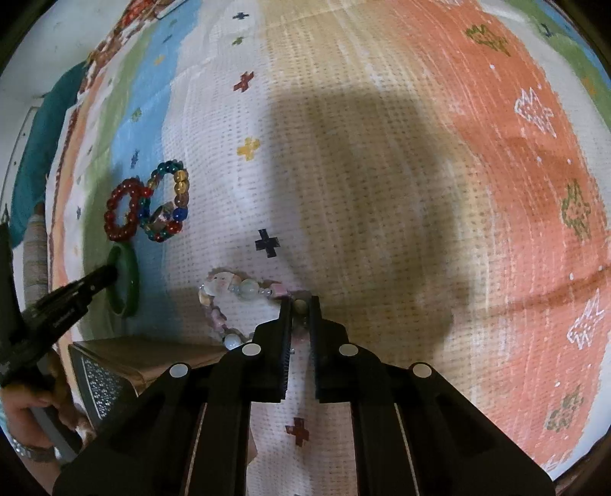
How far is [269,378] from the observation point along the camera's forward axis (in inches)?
2.53

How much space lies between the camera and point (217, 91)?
0.136 metres

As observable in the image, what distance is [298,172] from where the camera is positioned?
112mm

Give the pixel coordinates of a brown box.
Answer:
(115, 382)

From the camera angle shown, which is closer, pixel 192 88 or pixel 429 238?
pixel 429 238

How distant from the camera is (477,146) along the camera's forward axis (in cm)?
8.6

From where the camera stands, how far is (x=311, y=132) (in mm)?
112

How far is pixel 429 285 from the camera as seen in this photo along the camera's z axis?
0.298 feet

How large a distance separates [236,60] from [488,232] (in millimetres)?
202

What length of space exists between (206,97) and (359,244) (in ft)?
0.509

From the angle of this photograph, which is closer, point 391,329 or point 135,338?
point 391,329

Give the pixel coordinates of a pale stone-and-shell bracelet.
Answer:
(229, 288)

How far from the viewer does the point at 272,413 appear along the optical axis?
0.111m

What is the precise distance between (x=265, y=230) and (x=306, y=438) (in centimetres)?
11.9

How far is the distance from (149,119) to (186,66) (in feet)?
0.212

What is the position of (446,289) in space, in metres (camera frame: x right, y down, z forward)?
(0.062, 0.017, 0.088)

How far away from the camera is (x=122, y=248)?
17.0 cm

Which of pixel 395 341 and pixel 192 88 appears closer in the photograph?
pixel 395 341

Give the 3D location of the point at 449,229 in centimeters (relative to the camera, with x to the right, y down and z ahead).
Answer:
(6.3, -0.9, 8.9)
